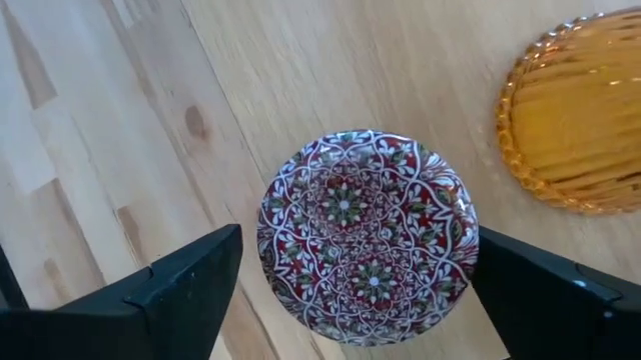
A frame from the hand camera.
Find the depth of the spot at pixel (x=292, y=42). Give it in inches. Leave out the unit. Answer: 10.9
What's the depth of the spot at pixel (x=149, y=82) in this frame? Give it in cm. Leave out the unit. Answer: 29.9
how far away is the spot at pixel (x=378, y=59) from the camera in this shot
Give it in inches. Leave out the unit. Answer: 10.5
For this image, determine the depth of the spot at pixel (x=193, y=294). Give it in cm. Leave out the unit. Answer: 7.5
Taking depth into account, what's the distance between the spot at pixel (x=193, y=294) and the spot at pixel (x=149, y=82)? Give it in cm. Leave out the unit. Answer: 28.6
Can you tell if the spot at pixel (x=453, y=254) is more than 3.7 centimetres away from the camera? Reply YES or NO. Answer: YES.
